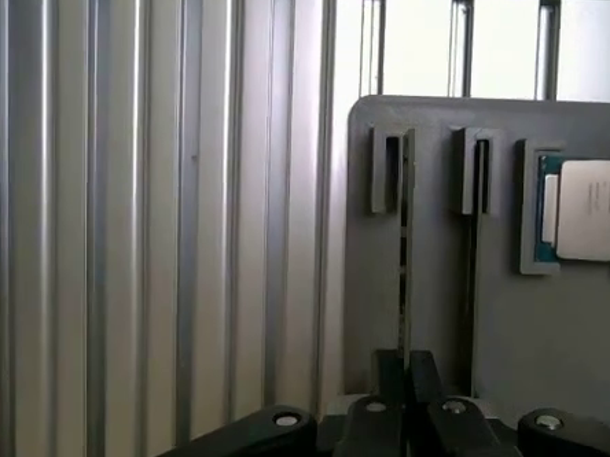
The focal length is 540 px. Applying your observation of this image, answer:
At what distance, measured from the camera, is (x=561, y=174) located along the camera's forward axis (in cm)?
21.4

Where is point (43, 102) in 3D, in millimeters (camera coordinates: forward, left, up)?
(247, 115, 56)

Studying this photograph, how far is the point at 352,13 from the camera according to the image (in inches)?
9.28

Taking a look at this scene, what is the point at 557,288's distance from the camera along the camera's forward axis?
0.760 ft

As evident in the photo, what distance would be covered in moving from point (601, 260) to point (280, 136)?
5.85 inches

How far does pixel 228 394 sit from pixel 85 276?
83 millimetres

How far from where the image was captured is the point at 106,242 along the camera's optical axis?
0.822 feet

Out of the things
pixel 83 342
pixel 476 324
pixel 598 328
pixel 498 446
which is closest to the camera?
pixel 498 446

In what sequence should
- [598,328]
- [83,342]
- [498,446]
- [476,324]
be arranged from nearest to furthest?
[498,446] < [476,324] < [598,328] < [83,342]

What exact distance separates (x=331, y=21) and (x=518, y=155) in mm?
101

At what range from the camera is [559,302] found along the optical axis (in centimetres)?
23.2

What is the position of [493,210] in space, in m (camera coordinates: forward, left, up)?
(0.207, -0.075, 0.007)

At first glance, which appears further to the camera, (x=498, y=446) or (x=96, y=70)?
(x=96, y=70)

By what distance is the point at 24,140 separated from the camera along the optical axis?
9.79 inches

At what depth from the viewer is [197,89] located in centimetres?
24.4

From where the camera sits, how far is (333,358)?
9.72 inches

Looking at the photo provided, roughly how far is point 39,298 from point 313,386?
12.9 centimetres

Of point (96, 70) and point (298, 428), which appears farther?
point (96, 70)

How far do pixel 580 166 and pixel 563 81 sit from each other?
0.045m

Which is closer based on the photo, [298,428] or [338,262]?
[298,428]

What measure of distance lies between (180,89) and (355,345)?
0.138 meters

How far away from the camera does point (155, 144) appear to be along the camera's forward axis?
246mm

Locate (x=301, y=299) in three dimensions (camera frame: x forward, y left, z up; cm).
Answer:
(24.6, 0.1, -3.2)
